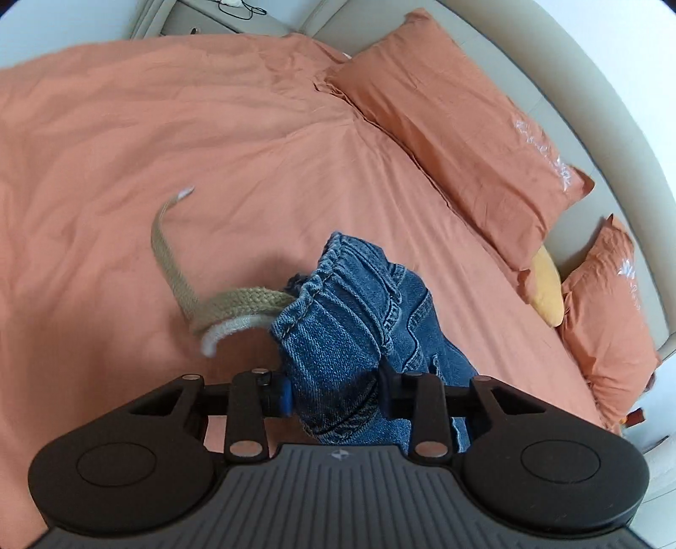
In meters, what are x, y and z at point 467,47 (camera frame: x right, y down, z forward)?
(0.357, -0.647, 0.633)

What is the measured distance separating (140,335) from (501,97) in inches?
31.31

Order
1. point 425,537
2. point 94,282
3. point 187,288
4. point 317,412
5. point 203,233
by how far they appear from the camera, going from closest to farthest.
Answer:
point 425,537, point 317,412, point 94,282, point 187,288, point 203,233

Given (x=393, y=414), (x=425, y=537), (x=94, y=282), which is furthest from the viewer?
(x=94, y=282)

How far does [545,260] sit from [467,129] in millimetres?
425

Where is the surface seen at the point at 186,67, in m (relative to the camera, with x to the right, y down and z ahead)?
(-0.233, -0.329, 0.356)

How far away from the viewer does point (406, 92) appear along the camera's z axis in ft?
1.865

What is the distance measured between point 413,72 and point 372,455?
72.4cm

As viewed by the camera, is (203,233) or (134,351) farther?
(203,233)

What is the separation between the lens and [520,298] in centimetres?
63.6

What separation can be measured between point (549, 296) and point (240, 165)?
76.0 cm

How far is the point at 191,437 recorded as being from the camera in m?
0.060

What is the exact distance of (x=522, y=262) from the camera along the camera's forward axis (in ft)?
2.059

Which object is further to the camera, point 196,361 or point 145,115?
point 145,115

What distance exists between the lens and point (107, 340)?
16.7 centimetres

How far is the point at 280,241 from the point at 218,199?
76 millimetres

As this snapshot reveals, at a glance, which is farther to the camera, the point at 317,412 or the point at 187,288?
the point at 187,288

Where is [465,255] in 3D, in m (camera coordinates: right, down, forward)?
(0.239, -0.050, 0.555)

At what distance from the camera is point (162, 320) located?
19.9cm

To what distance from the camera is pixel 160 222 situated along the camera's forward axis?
0.226 m

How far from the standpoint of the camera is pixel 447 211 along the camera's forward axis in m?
0.610

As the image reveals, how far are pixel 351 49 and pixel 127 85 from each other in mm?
726

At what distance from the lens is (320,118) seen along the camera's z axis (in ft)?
1.612
